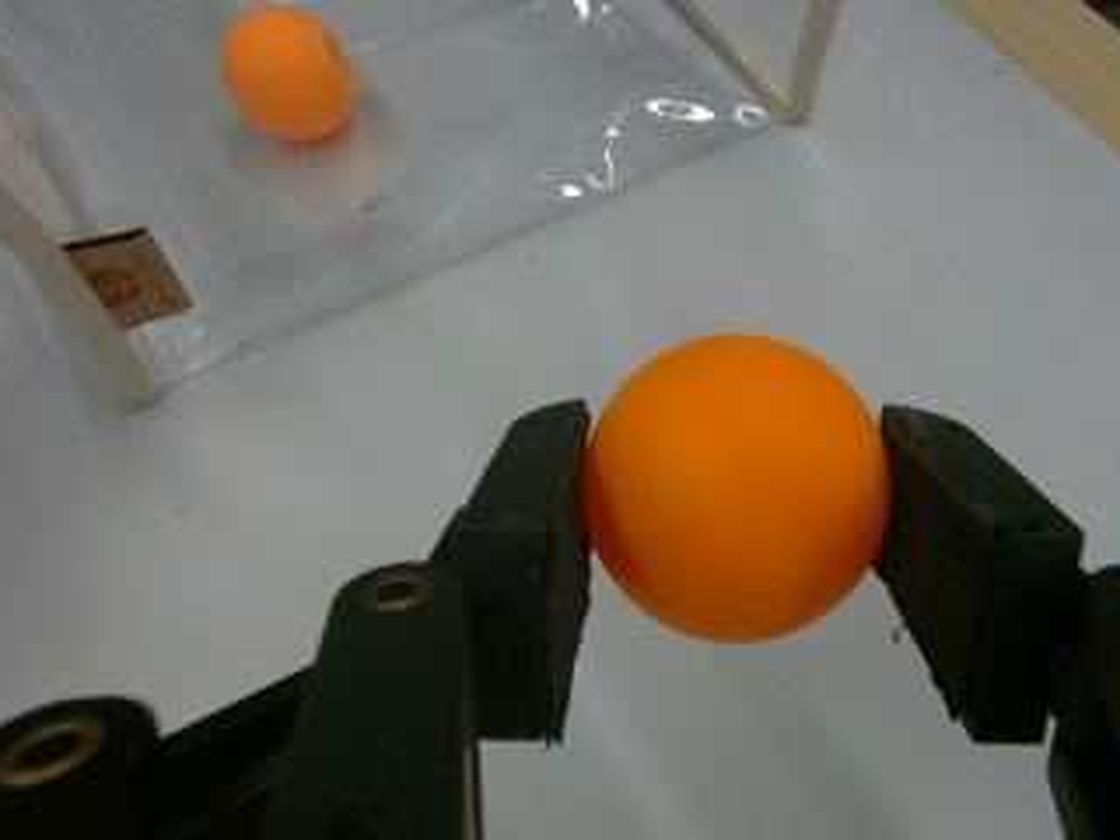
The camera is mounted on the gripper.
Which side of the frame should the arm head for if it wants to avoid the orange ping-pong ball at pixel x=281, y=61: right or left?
right
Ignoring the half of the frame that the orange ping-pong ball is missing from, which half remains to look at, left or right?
left
